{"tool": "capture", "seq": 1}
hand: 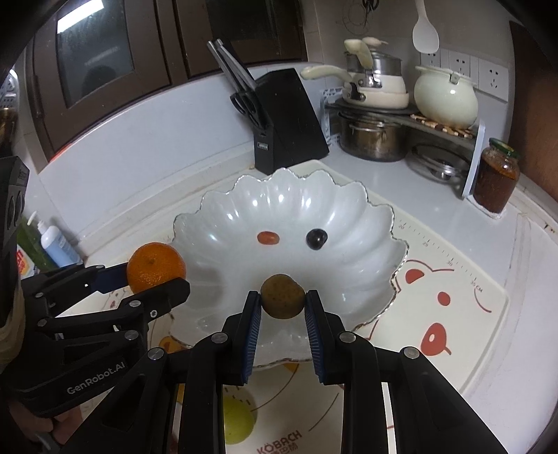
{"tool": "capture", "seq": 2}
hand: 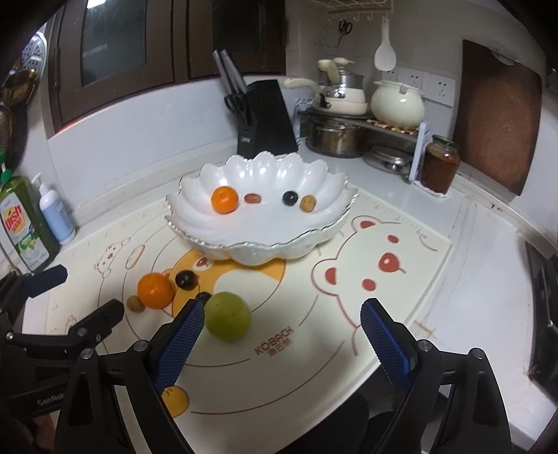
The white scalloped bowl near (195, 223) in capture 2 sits 319 mm from the camera.
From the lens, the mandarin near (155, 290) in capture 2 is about 211 mm away.
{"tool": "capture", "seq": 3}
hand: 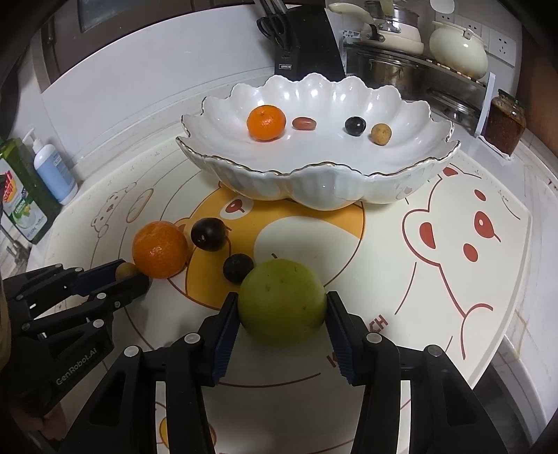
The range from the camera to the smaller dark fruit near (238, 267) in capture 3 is 140 mm.
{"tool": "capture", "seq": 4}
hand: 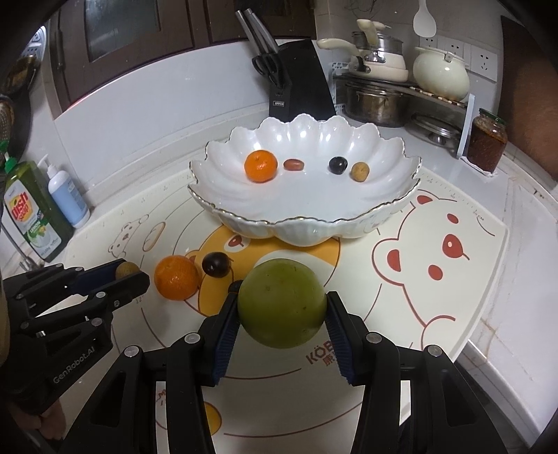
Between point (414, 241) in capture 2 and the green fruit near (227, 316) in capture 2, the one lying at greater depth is point (414, 241) in capture 2.
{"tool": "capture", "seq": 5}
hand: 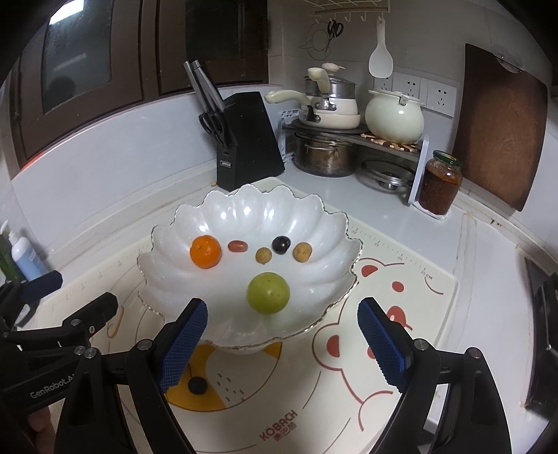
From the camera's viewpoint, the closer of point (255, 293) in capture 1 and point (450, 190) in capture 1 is point (255, 293) in capture 1.
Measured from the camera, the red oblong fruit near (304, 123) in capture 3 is 247 mm away.
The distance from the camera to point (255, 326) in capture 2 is 215 mm.
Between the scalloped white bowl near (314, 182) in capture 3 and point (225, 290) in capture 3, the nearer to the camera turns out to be the scalloped white bowl near (314, 182) in capture 3.
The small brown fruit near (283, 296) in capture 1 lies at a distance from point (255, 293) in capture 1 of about 16 mm.
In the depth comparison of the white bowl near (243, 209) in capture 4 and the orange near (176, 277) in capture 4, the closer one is the orange.
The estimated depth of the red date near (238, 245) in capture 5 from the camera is 323 mm.
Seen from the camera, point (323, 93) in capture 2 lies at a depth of 501 mm.
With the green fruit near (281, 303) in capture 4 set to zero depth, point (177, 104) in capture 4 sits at 282 mm.
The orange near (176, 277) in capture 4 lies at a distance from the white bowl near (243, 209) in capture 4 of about 122 mm.
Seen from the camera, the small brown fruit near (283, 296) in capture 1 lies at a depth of 112 mm.
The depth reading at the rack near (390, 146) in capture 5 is 410 mm.
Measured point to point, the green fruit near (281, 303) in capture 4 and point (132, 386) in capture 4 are 71 mm apart.
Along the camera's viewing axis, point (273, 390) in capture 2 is 162 mm out.
